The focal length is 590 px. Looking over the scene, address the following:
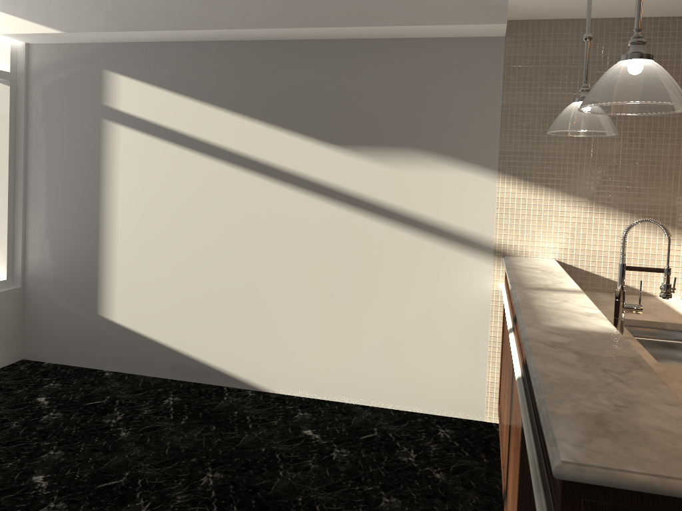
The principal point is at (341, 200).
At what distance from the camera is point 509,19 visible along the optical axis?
371 centimetres

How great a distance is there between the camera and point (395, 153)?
392cm

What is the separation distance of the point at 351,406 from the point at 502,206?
5.53 feet

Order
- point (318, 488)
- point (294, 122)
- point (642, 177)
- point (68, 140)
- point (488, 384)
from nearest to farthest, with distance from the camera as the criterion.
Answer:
point (318, 488), point (642, 177), point (488, 384), point (294, 122), point (68, 140)

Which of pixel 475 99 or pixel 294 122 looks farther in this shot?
pixel 294 122

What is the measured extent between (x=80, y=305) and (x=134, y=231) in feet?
2.45

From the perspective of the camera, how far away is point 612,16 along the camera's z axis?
3.56 meters

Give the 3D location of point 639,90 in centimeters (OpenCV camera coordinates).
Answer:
(86, -32, 170)

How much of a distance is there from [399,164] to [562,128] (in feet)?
4.49

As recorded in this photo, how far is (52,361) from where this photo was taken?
4611mm

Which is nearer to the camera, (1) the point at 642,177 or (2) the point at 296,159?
(1) the point at 642,177

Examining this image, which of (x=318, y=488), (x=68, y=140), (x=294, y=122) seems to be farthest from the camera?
(x=68, y=140)

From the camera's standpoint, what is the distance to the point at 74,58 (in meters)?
4.48

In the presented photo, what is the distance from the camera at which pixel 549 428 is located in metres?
1.15

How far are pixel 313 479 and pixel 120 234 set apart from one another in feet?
7.81

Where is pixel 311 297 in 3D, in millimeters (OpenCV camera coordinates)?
(-206, 676, 4087)

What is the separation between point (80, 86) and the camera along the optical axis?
4472 millimetres

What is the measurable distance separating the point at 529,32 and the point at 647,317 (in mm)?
1826

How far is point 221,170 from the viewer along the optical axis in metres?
4.22

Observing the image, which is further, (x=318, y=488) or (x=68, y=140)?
(x=68, y=140)

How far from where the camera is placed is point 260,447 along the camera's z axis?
3.35 metres

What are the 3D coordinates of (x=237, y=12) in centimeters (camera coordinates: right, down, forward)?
(-67, -122, 383)

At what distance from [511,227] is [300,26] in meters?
1.86
